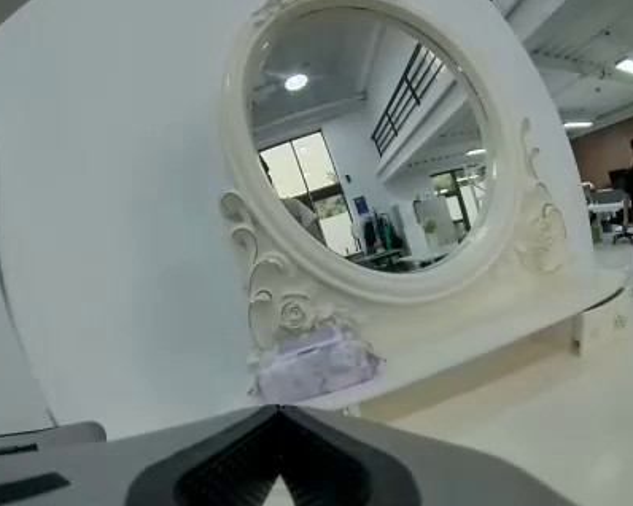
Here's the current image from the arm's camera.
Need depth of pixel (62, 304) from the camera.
410 mm
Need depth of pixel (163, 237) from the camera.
421 mm
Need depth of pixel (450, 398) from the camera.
312 mm
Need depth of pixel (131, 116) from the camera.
414 mm
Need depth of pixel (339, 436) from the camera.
71 mm
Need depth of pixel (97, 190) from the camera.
413 mm
